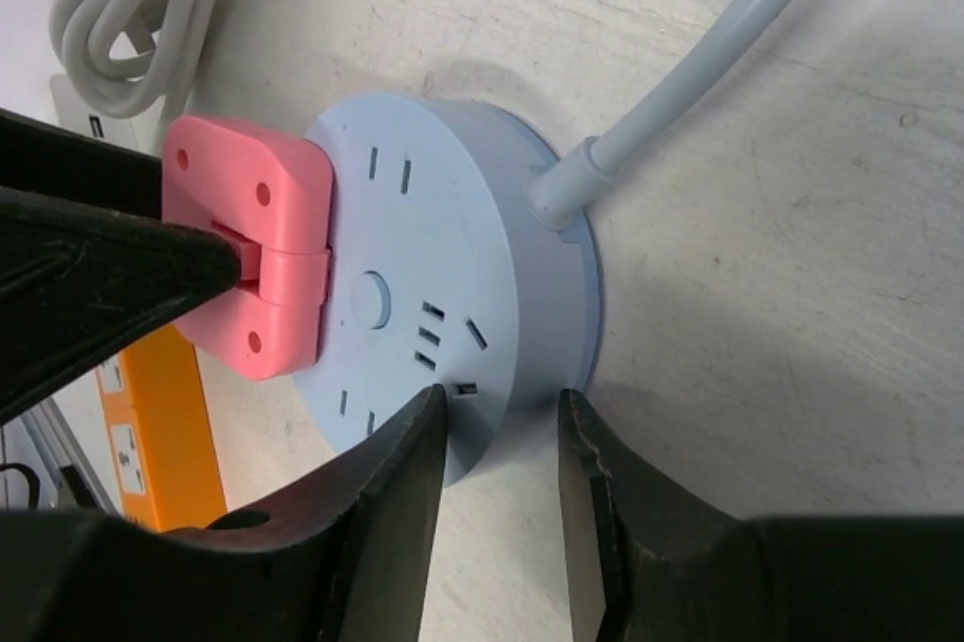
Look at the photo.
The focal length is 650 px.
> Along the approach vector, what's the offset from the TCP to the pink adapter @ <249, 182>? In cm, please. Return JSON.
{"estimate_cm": 4.8}
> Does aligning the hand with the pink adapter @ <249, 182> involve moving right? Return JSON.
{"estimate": false}
